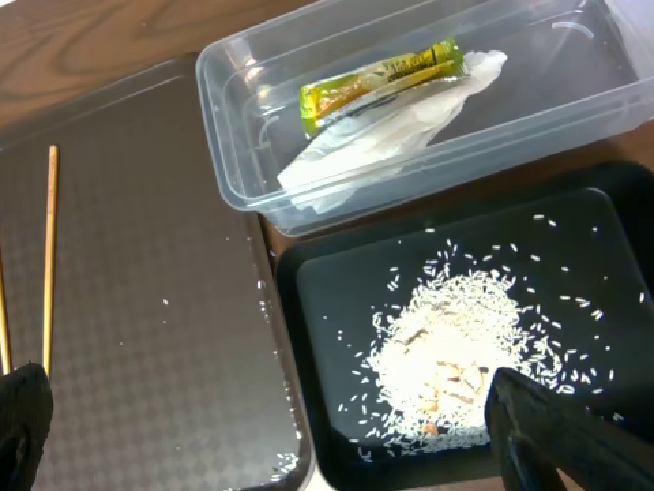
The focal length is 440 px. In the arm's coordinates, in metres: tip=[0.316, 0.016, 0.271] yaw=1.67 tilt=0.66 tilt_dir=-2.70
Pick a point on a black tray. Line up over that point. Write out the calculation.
Black tray: pixel (628, 259)
Where the gripper would land: (349, 348)
Gap right in the picture ≈ 0.205 m
Gap up in the picture ≈ 0.067 m
Picture right, in the arm's axes = (cos(yaw), sin(yaw)) = (cos(1.67), sin(1.67)) = (-0.099, 0.995)
Picture up, in the arm's axes = (-sin(yaw), cos(yaw)) = (-0.995, -0.099)
Move = gap right * picture right + gap up * picture up = 0.205 * (-0.099, 0.995) + 0.067 * (-0.995, -0.099) = (-0.087, 0.197) m
New position = tip + move = (0.316, 0.016) + (-0.087, 0.197) = (0.229, 0.213) m
Distance to move = sqrt((-0.087)^2 + 0.197^2) = 0.215 m
Lined up already (within 0.02 m)? 0.215 >= 0.02, so no
